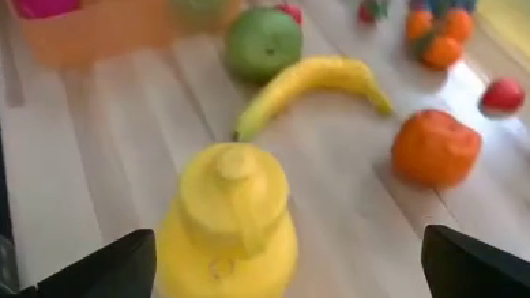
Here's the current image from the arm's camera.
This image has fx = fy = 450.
Should the jaws be shifted right to match up with the yellow bottle? -> no
How far forward must the end effector still travel before its fingertips come level with the yellow bottle, in inches? -> about 2.5 inches
